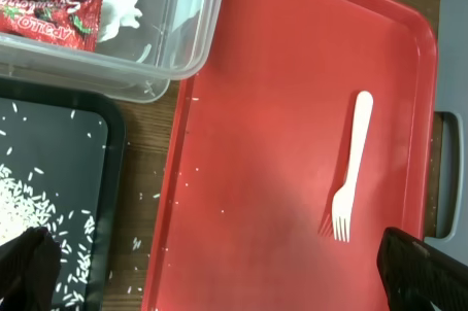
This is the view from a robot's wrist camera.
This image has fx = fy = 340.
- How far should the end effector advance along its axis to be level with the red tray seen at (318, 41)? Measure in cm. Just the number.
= 27.9
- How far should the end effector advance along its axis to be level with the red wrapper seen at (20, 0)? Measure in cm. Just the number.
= 16.1
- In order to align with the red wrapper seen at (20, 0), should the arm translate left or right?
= left
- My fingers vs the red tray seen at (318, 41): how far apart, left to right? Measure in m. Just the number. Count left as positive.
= -0.102
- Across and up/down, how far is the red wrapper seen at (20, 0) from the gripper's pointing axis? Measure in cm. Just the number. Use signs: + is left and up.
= [13.1, 5.1]
